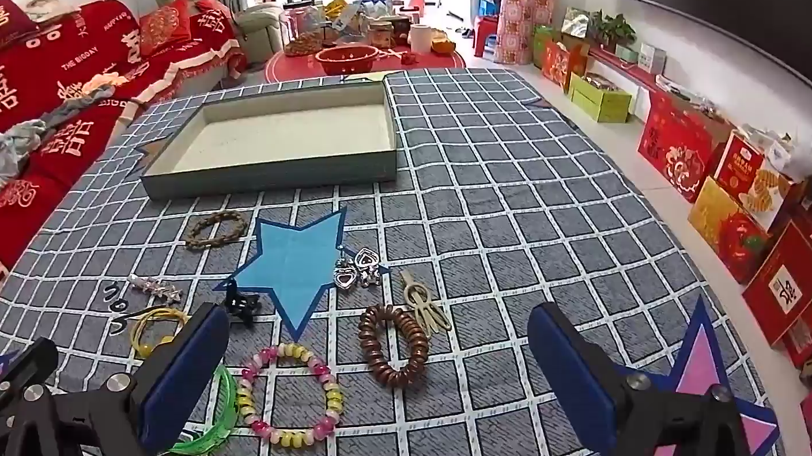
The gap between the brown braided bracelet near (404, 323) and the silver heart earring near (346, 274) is 3.2 centimeters.
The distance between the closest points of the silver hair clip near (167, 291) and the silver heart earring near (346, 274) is 12.9 centimeters.
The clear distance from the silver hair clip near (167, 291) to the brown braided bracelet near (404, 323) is 15.1 centimeters.
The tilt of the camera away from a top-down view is 47°.
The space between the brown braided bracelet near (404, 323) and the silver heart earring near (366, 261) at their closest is 3.1 centimeters.
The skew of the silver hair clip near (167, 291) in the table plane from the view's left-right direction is 5°.
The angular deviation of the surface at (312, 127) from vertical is 88°.
